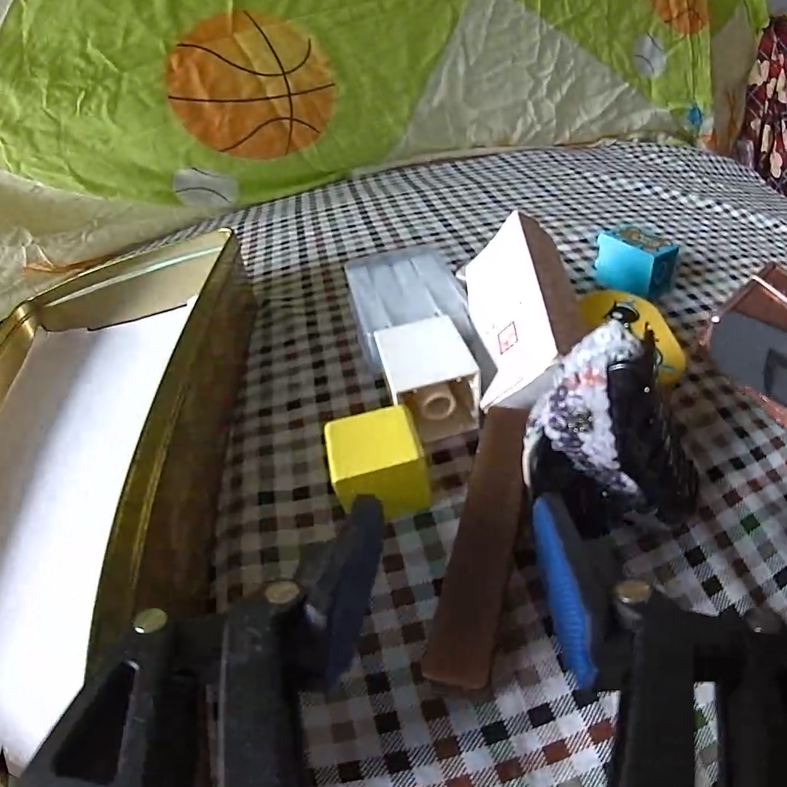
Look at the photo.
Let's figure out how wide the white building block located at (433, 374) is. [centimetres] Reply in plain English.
To grasp the white building block located at (433, 374), the gripper must open about 3.2 centimetres.
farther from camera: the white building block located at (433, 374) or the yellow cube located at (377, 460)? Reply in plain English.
Of the pair the white building block located at (433, 374) and the yellow cube located at (377, 460), the one farther out is the white building block.
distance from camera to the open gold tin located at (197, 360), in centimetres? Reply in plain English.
The range from the camera to the open gold tin located at (197, 360) is 15.8 centimetres.
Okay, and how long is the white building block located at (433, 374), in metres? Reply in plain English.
Along its longest axis, the white building block located at (433, 374) measures 0.047 metres.
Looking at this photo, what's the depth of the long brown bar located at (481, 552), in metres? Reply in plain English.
Along the camera's viewing axis, the long brown bar located at (481, 552) is 0.113 metres out.
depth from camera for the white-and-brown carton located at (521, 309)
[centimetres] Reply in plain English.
The estimated depth of the white-and-brown carton located at (521, 309) from the camera is 16.2 centimetres.
